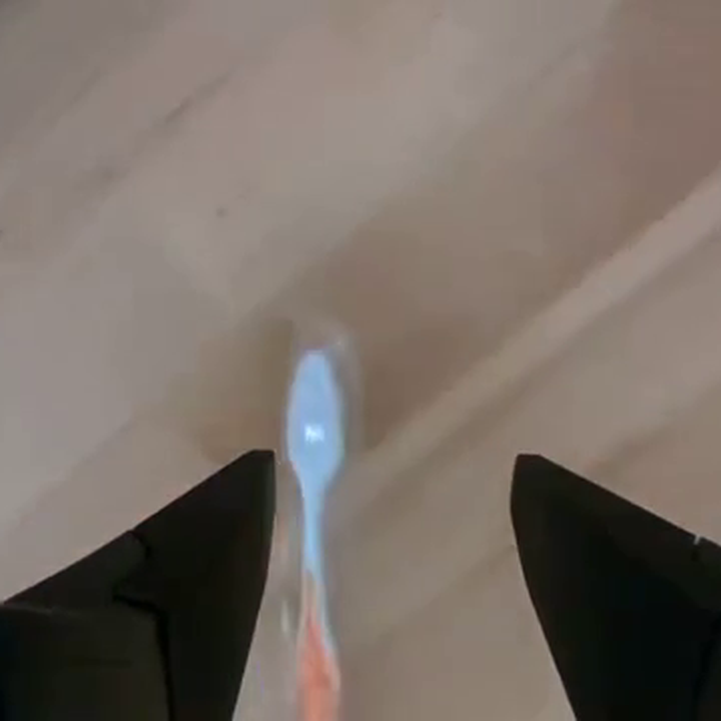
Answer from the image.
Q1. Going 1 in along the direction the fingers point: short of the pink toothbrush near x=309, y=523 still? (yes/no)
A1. Yes

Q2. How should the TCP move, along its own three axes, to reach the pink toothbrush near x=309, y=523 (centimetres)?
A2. 1.6 cm to the left, 4.1 cm down and 4.9 cm forward

